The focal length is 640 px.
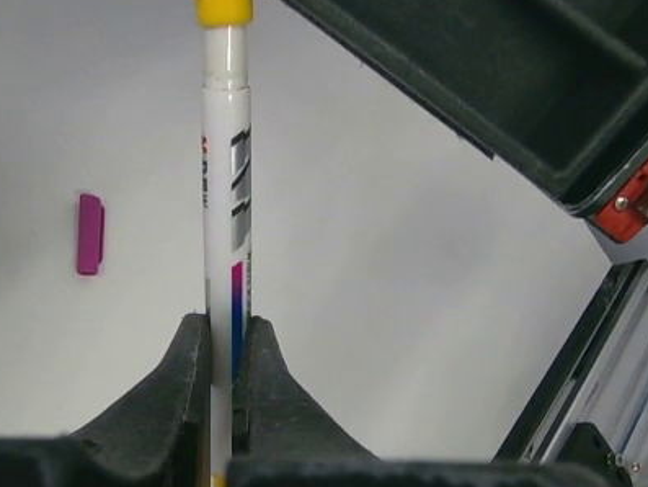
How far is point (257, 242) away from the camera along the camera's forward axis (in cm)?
38.7

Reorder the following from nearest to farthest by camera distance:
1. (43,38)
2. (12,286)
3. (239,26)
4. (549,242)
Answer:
(239,26) < (12,286) < (43,38) < (549,242)

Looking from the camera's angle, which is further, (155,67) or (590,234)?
(590,234)

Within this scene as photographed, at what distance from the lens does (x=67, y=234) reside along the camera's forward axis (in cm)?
32.0

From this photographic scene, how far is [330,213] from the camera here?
0.426m

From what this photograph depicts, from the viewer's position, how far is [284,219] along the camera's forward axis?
1.322ft

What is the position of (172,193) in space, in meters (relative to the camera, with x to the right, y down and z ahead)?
(-0.087, -0.029, 0.362)

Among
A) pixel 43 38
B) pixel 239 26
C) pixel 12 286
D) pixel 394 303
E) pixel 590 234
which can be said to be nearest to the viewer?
pixel 239 26

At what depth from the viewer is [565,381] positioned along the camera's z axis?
51.9 centimetres

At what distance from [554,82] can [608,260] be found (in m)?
0.531

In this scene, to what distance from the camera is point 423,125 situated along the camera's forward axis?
0.503 meters

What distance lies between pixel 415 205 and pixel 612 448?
254 millimetres

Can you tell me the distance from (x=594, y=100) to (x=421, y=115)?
15.81 inches

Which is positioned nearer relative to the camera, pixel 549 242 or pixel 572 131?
pixel 572 131

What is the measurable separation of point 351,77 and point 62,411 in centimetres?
30.3

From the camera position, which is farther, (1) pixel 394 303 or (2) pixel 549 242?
(2) pixel 549 242

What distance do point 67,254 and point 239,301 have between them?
222mm

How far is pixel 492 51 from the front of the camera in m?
0.112

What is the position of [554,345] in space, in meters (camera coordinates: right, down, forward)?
(0.182, 0.082, 0.526)

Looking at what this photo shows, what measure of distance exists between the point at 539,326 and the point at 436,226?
4.86 inches

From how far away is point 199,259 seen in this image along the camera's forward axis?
362mm

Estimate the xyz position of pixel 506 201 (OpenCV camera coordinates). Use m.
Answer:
(0.147, -0.034, 0.538)

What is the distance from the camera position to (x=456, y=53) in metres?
0.112
